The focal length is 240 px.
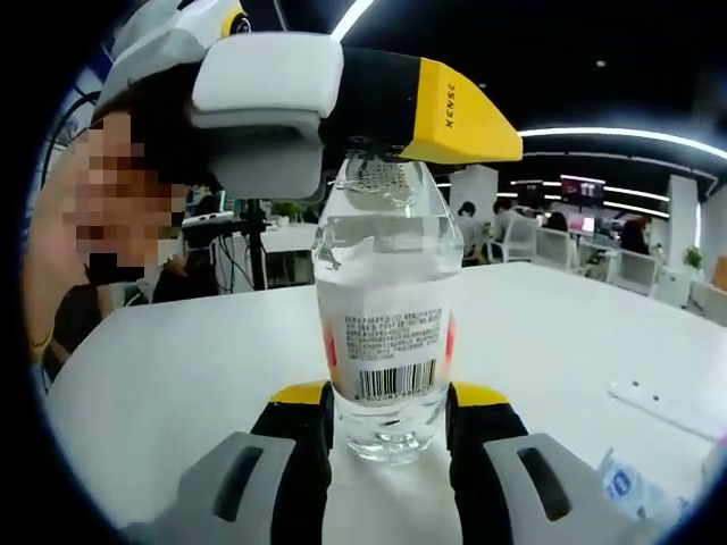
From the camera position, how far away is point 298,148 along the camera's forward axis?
55 millimetres

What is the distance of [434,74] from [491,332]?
299 millimetres

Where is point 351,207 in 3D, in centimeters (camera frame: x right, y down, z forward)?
(-1.1, -2.2, 7.4)

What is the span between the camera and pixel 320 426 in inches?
2.76

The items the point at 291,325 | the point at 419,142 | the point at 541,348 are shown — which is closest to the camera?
the point at 419,142

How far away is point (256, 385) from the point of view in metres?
0.171

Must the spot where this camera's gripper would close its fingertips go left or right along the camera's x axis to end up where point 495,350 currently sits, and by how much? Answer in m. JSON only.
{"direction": "right", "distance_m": 0.112}

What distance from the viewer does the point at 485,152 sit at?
6.5 cm

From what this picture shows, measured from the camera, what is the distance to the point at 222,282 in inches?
54.03

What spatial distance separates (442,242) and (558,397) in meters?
0.194

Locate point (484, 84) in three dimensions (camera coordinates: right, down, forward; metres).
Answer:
(1.388, -2.690, 2.360)

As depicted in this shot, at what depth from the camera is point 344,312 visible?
0.240 feet

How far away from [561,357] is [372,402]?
0.824 feet

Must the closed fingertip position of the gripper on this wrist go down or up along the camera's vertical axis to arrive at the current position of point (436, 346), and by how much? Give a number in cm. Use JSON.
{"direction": "up", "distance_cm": 3.1}

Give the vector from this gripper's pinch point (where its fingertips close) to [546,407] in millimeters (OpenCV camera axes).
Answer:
(123, 53, 17)

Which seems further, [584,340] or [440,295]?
[584,340]

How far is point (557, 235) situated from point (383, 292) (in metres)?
2.565

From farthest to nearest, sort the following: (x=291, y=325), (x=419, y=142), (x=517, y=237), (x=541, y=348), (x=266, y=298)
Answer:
(x=517, y=237), (x=266, y=298), (x=291, y=325), (x=541, y=348), (x=419, y=142)

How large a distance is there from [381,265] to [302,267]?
2232 mm

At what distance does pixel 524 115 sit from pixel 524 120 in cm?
13.5

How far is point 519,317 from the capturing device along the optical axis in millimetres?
330

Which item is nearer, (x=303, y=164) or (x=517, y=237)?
(x=303, y=164)

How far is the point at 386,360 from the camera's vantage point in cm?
7.6

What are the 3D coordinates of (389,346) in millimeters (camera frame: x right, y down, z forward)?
(1, 22, 75)

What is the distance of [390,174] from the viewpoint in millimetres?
74

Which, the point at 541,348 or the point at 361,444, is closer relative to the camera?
the point at 361,444

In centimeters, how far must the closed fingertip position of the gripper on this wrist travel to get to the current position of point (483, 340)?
17.5
